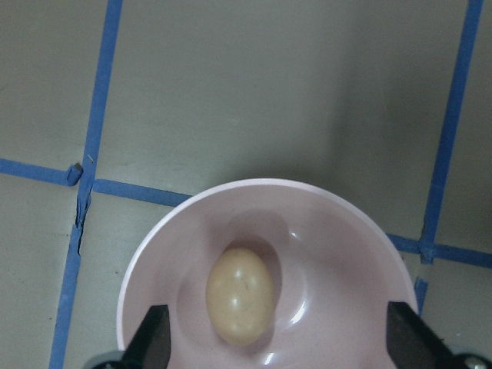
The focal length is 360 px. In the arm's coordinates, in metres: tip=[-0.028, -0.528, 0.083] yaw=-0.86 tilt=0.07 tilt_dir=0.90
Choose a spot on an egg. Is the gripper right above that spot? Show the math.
Egg: pixel (240, 282)
Spot straight below the gripper: (270, 278)
Offset right in the image ≈ -0.017 m
Offset up in the image ≈ 0.000 m
Image right, in the arm's axes = (cos(yaw), sin(yaw)) = (cos(-0.86), sin(-0.86)) = (0.652, -0.758)
Image up, in the arm's axes = (-sin(yaw), cos(yaw)) = (0.758, 0.652)
Move = offset right × image right + offset up × image up = -0.017 × (0.652, -0.758) + 0.000 × (0.758, 0.652) = (-0.011, 0.013) m
Target = tip + move = (-0.028, -0.528) + (-0.011, 0.013) = (-0.039, -0.515) m
Distance to move = √((-0.011)² + 0.013²) = 0.017 m
Lined up (within 0.02 m)? 0.017 < 0.02, so yes
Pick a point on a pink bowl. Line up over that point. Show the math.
Pink bowl: pixel (337, 268)
Spot straight below the gripper: (270, 278)
Offset right in the image ≈ 0.042 m
Offset up in the image ≈ 0.003 m
Image right, in the arm's axes = (cos(yaw), sin(yaw)) = (cos(-0.86), sin(-0.86)) = (0.652, -0.758)
Image up, in the arm's axes = (-sin(yaw), cos(yaw)) = (0.758, 0.652)
Move = offset right × image right + offset up × image up = 0.042 × (0.652, -0.758) + 0.003 × (0.758, 0.652) = (0.030, -0.030) m
Target = tip + move = (-0.028, -0.528) + (0.030, -0.030) = (0.002, -0.558) m
Distance to move = √(0.030² + (-0.030)²) = 0.042 m
Lined up to begin with (within 0.02 m)? 0.042 ≥ 0.02, so no
